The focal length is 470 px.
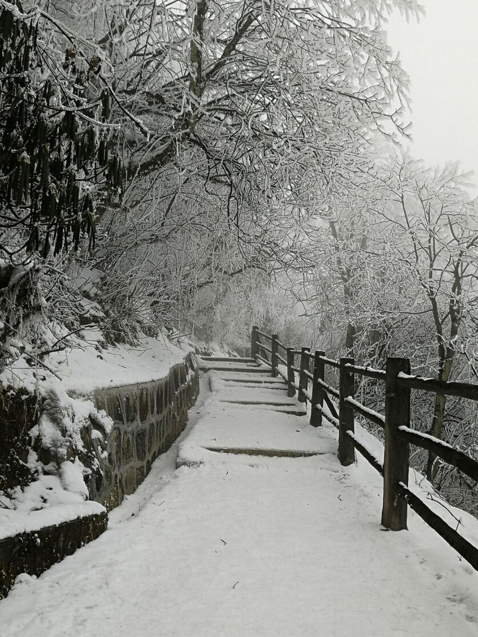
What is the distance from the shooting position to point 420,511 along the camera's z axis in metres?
2.76

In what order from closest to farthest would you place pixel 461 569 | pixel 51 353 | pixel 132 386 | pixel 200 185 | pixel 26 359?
pixel 461 569 < pixel 26 359 < pixel 51 353 < pixel 132 386 < pixel 200 185

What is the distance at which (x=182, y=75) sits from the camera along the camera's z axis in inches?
189

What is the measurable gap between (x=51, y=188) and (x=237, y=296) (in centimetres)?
913

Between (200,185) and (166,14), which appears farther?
(200,185)

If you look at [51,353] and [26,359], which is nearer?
[26,359]

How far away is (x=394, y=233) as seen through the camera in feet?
38.9

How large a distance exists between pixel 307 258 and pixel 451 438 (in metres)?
4.97

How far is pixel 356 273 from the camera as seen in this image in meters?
11.9

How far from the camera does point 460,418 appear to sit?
33.0 ft

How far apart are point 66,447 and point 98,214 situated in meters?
3.05

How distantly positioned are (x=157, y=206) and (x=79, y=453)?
13.1 ft

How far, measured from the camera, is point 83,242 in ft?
16.4

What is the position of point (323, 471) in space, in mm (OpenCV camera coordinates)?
(859, 1561, 4748)

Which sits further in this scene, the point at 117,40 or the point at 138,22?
the point at 138,22

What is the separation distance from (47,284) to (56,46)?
67.8 inches

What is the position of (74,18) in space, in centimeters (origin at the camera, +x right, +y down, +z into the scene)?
(-174, -316, 516)

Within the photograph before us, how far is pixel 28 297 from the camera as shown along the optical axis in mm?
3270

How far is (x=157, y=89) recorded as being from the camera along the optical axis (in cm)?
505

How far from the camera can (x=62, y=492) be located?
3019 mm

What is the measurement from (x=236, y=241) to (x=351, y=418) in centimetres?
379

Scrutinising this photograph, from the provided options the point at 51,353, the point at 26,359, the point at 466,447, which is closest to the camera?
the point at 26,359

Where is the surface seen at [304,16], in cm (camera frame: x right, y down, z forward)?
(67, -303, 488)
